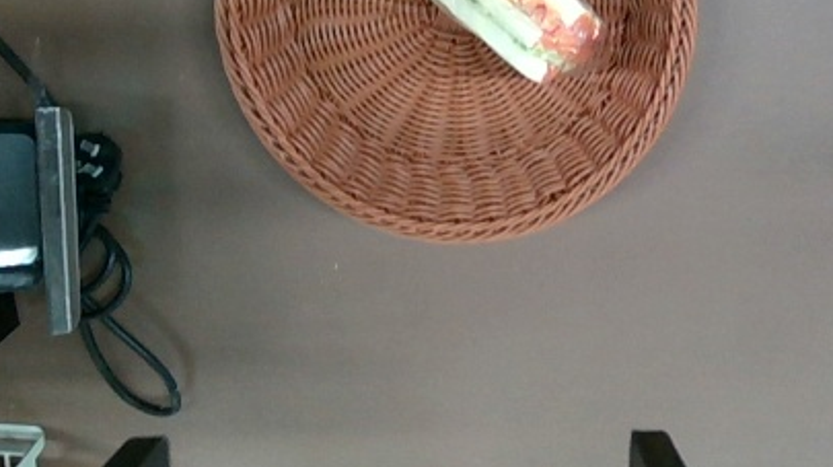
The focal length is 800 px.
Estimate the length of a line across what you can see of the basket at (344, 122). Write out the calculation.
Real size ≈ 29.1 cm
Opposite edges: (214, 2), (696, 2)
Size in pixels = 696 - 214 = 482 px
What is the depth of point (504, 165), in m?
0.558
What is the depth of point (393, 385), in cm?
62.6
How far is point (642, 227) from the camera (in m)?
0.591
